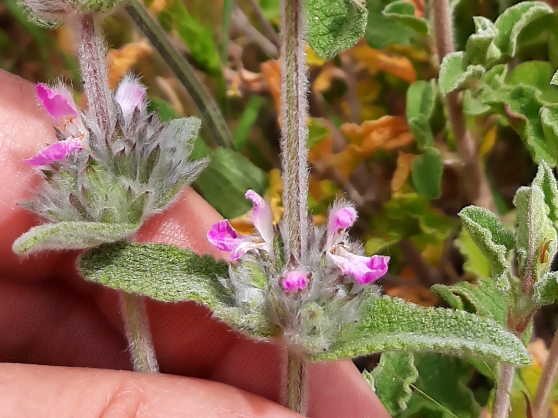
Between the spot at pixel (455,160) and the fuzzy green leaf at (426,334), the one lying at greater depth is the spot at pixel (455,160).
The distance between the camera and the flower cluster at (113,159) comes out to 10.8 centimetres.
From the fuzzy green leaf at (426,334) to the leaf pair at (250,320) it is 2.1 centimetres.
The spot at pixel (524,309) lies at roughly 10.8 centimetres from the camera.
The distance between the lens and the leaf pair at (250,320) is 9.9 centimetres.
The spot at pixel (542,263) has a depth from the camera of 10.5 centimetres.
